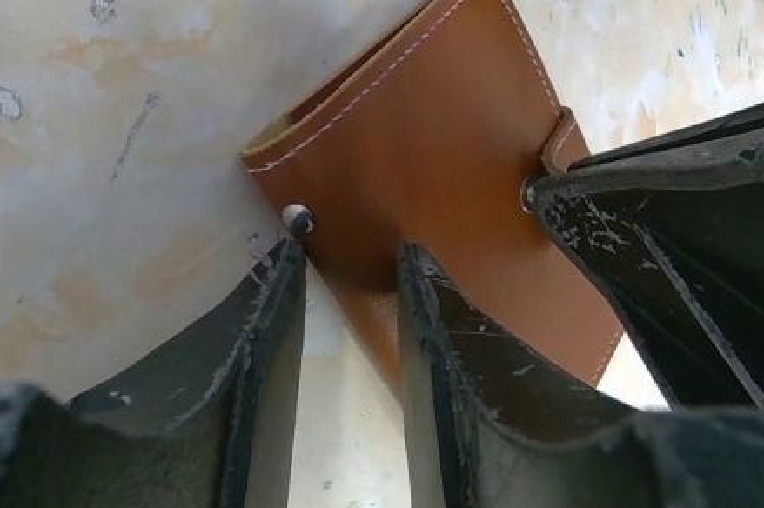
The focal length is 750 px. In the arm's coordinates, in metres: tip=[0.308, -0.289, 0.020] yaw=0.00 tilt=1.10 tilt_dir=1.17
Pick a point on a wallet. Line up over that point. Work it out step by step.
Wallet: pixel (401, 155)
Going straight down, the gripper lands at: (344, 260)
Gap right in the image ≈ 0.010 m
Gap up in the image ≈ 0.021 m
Image right, in the arm's axes = (cos(yaw), sin(yaw)) = (cos(0.00), sin(0.00)) = (1.000, 0.000)
Image up, in the arm's axes = (-sin(yaw), cos(yaw)) = (0.000, 1.000)
Move = gap right × image right + gap up × image up = 0.010 × (1.000, 0.000) + 0.021 × (0.000, 1.000) = (0.010, 0.021) m
Target = tip + move = (0.308, -0.289) + (0.010, 0.021) = (0.318, -0.268) m
Length of the move = √(0.010² + 0.021²) = 0.023 m
Lined up to begin with (within 0.02 m)? 0.023 ≥ 0.02, so no
